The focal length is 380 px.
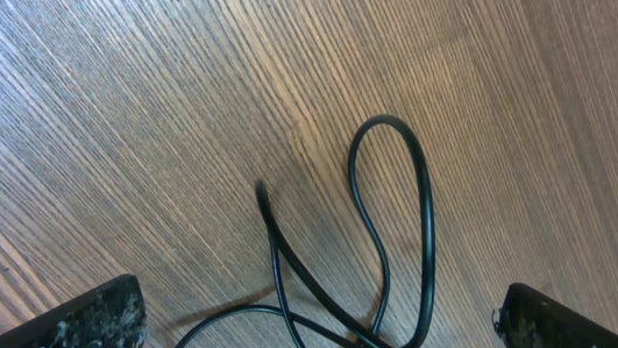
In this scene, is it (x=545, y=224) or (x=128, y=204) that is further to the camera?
(x=545, y=224)

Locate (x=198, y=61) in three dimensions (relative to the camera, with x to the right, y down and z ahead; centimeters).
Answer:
(-4.6, -4.7, 15.9)

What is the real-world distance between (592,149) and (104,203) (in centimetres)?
26.0

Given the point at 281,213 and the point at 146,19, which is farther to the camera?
the point at 281,213

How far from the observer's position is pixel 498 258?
21.6cm

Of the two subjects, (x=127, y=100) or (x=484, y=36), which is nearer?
(x=127, y=100)

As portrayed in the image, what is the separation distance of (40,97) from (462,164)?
0.193 m

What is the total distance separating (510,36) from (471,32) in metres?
0.023

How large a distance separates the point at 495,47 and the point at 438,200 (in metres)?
0.084

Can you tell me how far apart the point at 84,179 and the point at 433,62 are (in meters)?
0.165

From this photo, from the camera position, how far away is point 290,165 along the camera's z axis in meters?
0.178

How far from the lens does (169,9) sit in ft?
0.499

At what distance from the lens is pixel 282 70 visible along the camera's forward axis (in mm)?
166

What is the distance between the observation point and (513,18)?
183 millimetres

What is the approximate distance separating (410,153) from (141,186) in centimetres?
12.6

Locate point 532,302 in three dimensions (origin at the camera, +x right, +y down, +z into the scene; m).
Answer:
(0.050, 0.029, 0.082)

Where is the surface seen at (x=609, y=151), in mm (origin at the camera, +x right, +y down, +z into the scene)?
(180, -13, 215)

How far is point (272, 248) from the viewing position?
0.185 meters

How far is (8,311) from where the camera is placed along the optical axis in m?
0.168

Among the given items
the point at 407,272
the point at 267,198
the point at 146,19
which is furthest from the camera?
the point at 407,272

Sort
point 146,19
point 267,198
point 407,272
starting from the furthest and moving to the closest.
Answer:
point 407,272 → point 267,198 → point 146,19

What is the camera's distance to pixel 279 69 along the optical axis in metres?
0.166

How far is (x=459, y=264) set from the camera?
212 mm
